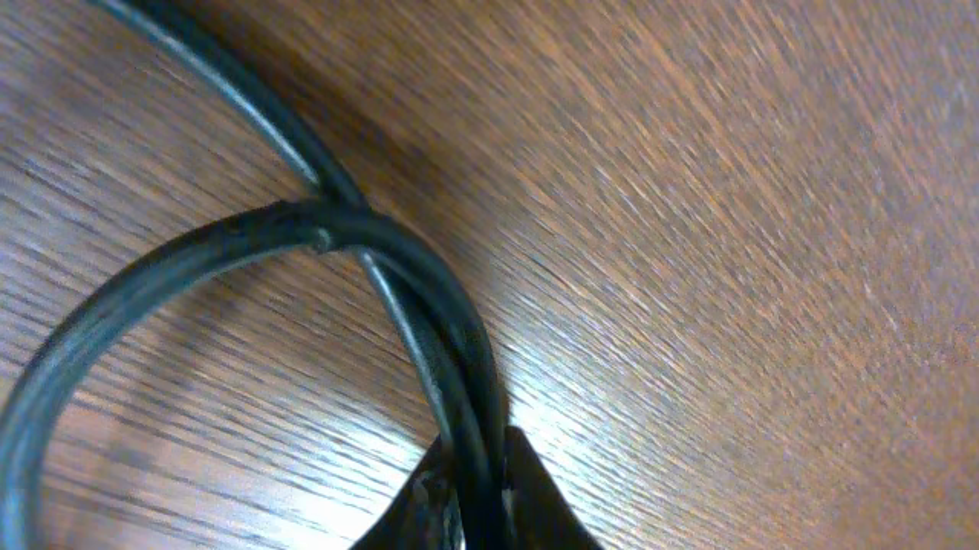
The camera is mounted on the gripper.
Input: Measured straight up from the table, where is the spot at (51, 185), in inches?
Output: 0.0
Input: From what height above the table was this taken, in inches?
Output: 3.1
